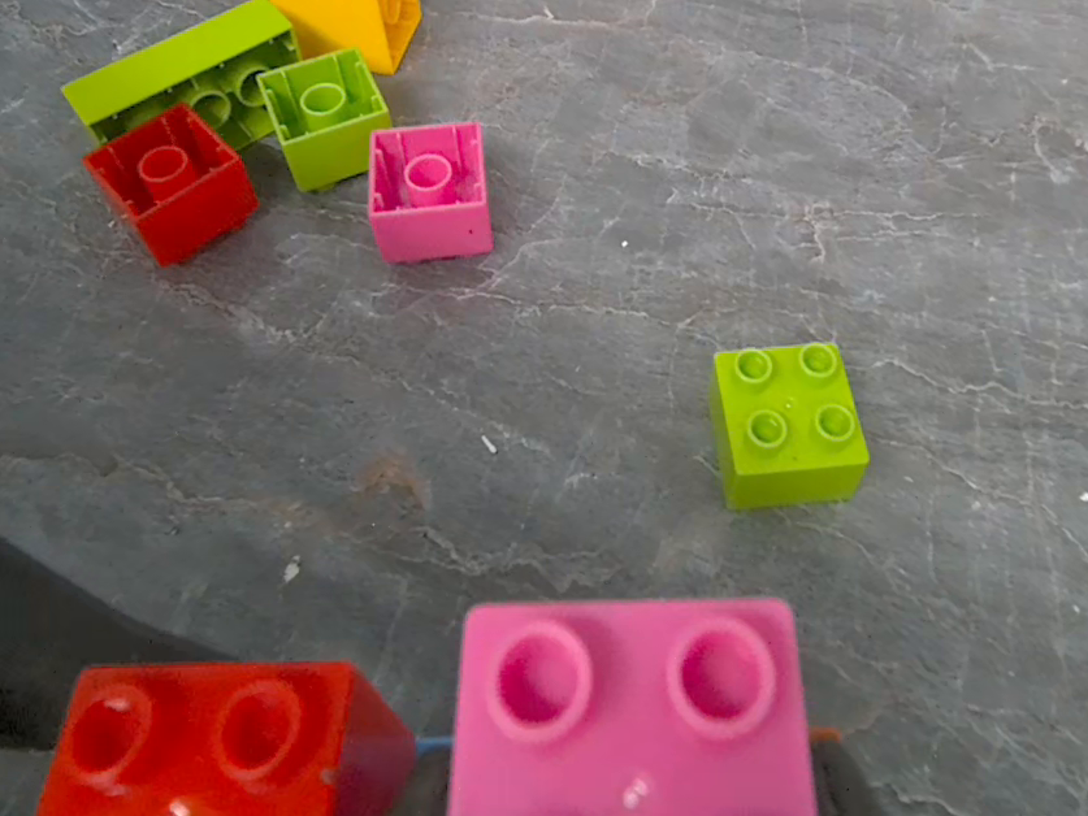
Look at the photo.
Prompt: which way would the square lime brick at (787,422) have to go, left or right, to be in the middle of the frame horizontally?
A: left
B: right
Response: A

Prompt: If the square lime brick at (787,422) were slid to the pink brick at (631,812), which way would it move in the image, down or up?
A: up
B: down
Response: B

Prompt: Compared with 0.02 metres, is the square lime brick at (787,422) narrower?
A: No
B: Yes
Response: A

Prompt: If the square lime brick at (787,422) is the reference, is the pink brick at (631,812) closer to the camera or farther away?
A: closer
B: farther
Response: A

